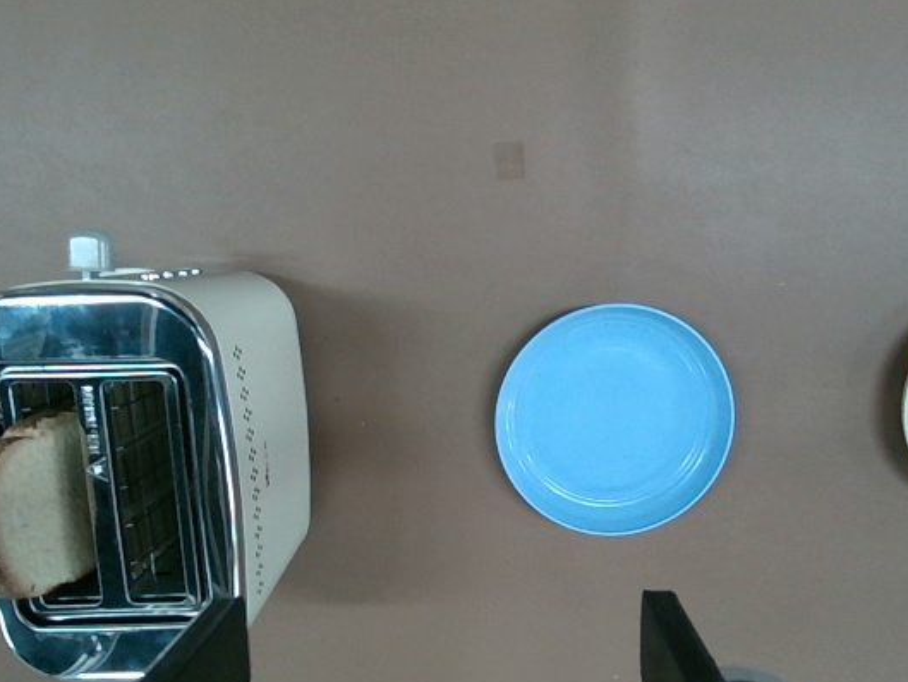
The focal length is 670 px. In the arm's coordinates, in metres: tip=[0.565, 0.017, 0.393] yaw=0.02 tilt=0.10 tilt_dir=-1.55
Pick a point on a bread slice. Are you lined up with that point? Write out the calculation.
Bread slice: pixel (23, 488)
Spot straight below the gripper: (478, 342)
Gap right in the image ≈ -0.249 m
Gap up in the image ≈ -0.043 m
Image right, in the arm's axes = (cos(yaw), sin(yaw)) = (cos(0.02), sin(0.02)) = (1.000, 0.020)
Image up, in the arm's axes = (-sin(yaw), cos(yaw)) = (-0.020, 1.000)
Move = gap right * image right + gap up * image up = -0.249 * (1.000, 0.020) + (-0.043) * (-0.020, 1.000) = (-0.248, -0.048) m
Target = tip + move = (0.565, 0.017) + (-0.248, -0.048) = (0.317, -0.031) m
Length of the move = sqrt((-0.248)^2 + (-0.048)^2) = 0.253 m
Lined up (within 0.02 m)? 0.253 >= 0.02, so no
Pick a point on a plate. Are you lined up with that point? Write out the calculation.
Plate: pixel (613, 423)
Spot straight below the gripper: (478, 342)
Gap right in the image ≈ 0.113 m
Gap up in the image ≈ -0.070 m
Image right, in the arm's axes = (cos(yaw), sin(yaw)) = (cos(0.02), sin(0.02)) = (1.000, 0.020)
Image up, in the arm's axes = (-sin(yaw), cos(yaw)) = (-0.020, 1.000)
Move = gap right * image right + gap up * image up = 0.113 * (1.000, 0.020) + (-0.070) * (-0.020, 1.000) = (0.114, -0.068) m
Target = tip + move = (0.565, 0.017) + (0.114, -0.068) = (0.679, -0.051) m
Length of the move = sqrt(0.114^2 + (-0.068)^2) = 0.133 m
Lined up (within 0.02 m)? 0.133 >= 0.02, so no
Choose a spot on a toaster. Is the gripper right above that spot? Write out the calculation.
Toaster: pixel (174, 366)
Spot straight below the gripper: (478, 342)
Gap right in the image ≈ -0.169 m
Gap up in the image ≈ 0.019 m (as if seen from straight overhead; perspective puts the point's pixel below the landing spot)
Image right, in the arm's axes = (cos(yaw), sin(yaw)) = (cos(0.02), sin(0.02)) = (1.000, 0.020)
Image up, in the arm's axes = (-sin(yaw), cos(yaw)) = (-0.020, 1.000)
Move = gap right * image right + gap up * image up = -0.169 * (1.000, 0.020) + 0.019 * (-0.020, 1.000) = (-0.169, 0.016) m
Target = tip + move = (0.565, 0.017) + (-0.169, 0.016) = (0.396, 0.033) m
Length of the move = sqrt((-0.169)^2 + 0.016^2) = 0.170 m
Lined up (within 0.02 m)? 0.170 >= 0.02, so no
